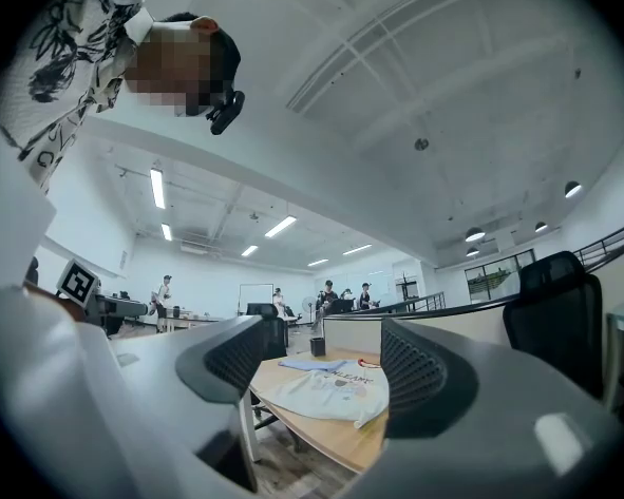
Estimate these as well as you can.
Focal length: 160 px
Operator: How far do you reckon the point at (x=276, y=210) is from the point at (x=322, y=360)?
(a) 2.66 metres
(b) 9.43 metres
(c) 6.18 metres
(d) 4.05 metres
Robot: (d) 4.05 metres
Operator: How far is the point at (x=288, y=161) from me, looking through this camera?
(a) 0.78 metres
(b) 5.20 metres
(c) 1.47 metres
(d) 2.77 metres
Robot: (c) 1.47 metres
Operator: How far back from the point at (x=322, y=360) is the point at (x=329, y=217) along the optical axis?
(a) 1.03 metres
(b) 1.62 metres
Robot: (a) 1.03 metres
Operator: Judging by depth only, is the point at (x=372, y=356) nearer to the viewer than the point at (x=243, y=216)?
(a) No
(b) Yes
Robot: (b) Yes
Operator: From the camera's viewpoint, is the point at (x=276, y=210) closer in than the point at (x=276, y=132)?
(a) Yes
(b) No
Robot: (b) No
